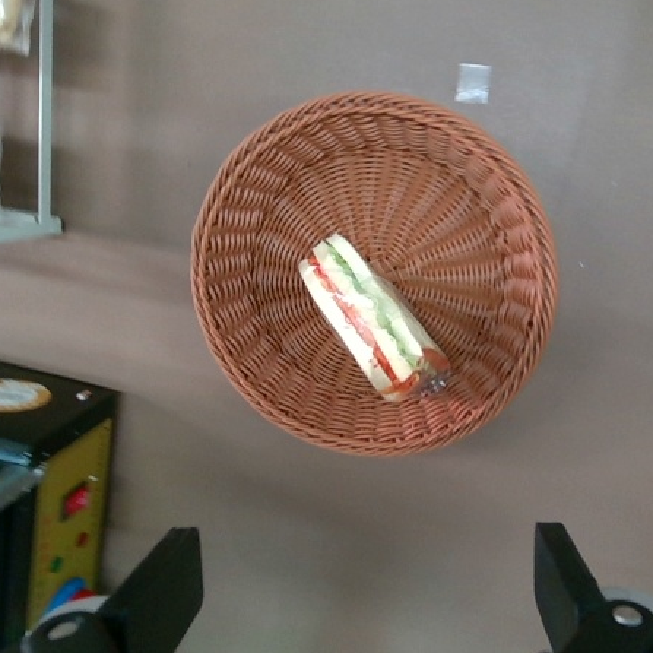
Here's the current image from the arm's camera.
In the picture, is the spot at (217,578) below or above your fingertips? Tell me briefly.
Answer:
The spot at (217,578) appears below the fingertips in the picture.
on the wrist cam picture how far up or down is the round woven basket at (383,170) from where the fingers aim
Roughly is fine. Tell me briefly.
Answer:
About 13 centimetres up.
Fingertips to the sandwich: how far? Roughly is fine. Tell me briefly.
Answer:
24 centimetres, roughly.
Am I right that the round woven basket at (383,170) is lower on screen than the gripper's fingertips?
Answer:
No.
